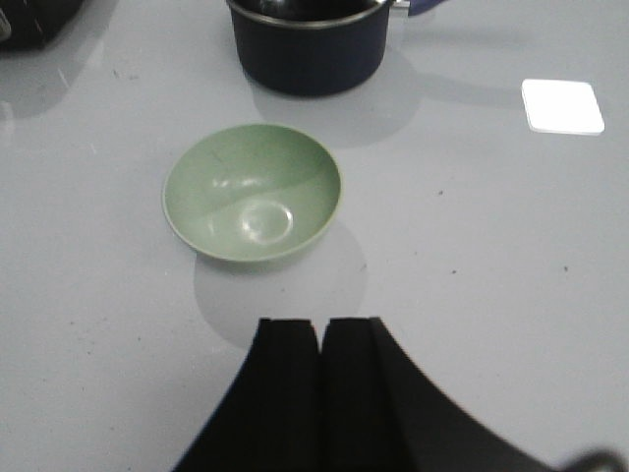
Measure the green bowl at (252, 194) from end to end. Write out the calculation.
True size: about 13.5 cm
Edge pixels: (163, 192), (340, 192)
Size in the image = 340 - 163 = 177 px
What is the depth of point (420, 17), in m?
0.586
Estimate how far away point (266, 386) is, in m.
0.088
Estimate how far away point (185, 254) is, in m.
0.398
